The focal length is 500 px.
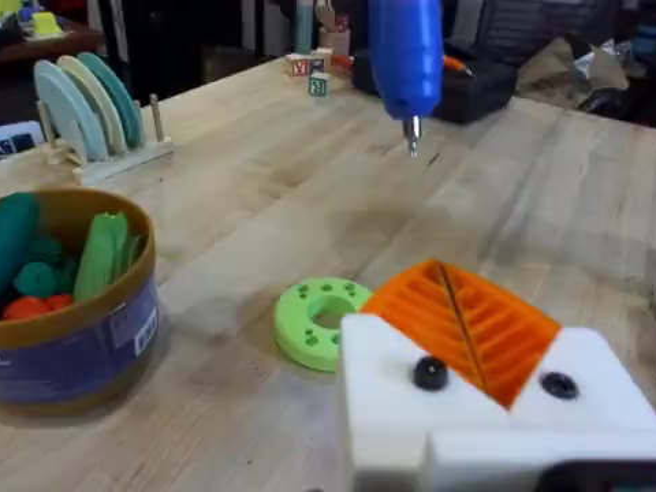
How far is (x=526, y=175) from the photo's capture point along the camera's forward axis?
0.65 metres

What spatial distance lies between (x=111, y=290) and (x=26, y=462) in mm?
121

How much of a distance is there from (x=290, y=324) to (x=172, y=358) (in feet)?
0.29

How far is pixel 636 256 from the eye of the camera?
0.52 m

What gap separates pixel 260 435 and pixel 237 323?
0.10 m

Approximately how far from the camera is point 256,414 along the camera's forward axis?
1.079 feet

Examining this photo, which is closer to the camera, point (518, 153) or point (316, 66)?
point (518, 153)

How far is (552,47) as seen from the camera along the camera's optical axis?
1.47m

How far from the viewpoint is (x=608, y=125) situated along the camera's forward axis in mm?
824

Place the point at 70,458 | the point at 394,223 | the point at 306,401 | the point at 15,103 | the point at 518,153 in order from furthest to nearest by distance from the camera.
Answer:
the point at 15,103 → the point at 518,153 → the point at 394,223 → the point at 306,401 → the point at 70,458

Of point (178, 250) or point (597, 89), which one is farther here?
point (597, 89)

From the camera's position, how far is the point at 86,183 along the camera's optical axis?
0.55 m

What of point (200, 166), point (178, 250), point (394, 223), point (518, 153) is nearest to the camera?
point (178, 250)

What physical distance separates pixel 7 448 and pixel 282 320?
189 mm

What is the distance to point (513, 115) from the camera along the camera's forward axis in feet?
2.71

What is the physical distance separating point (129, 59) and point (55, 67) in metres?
2.27

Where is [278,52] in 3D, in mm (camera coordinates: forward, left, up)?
(2442, 244, 946)

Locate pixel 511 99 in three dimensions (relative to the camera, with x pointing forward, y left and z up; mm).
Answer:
(890, -325, 260)

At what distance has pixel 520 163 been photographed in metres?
0.68

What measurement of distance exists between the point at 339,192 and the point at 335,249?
11.2 cm

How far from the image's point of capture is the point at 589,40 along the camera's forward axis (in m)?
1.56

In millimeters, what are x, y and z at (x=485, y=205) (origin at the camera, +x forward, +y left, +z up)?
(578, -182, 46)

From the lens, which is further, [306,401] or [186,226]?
[186,226]
